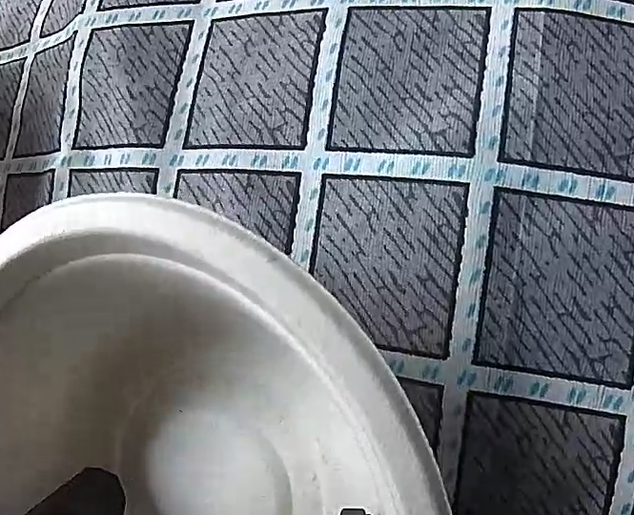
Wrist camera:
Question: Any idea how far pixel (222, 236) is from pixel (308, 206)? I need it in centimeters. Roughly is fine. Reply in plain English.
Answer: Measured point to point, pixel (222, 236) and pixel (308, 206) are 6 cm apart.

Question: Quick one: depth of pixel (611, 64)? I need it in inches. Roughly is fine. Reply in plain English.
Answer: From the viewpoint of this photo, pixel (611, 64) is 5 in away.

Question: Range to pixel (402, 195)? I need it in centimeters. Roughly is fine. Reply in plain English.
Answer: The range from the camera to pixel (402, 195) is 15 cm.

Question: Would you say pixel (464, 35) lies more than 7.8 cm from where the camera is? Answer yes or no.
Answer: Yes.

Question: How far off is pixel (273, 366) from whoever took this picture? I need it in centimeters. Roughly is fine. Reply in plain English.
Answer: From the viewpoint of this photo, pixel (273, 366) is 14 cm away.

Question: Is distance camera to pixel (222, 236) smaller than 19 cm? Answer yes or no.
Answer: Yes.

